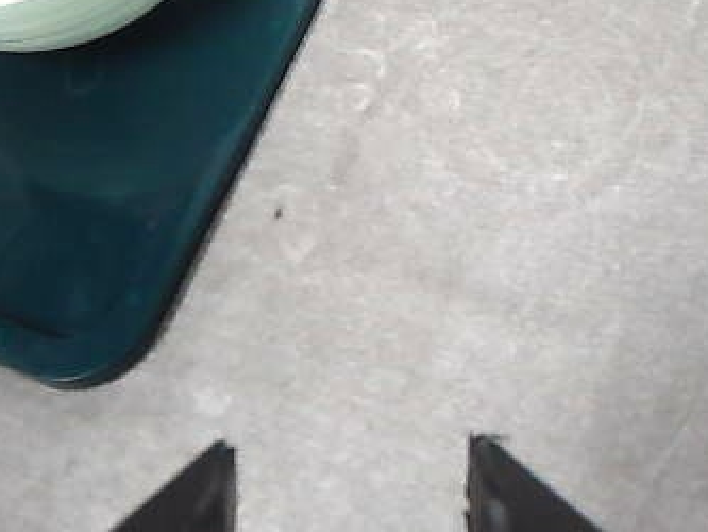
- point column 434, row 171 depth value: 286 millimetres
- estimated depth of point column 230, row 160: 292 millimetres
- which farther point column 94, row 86 vs point column 247, row 447: point column 94, row 86
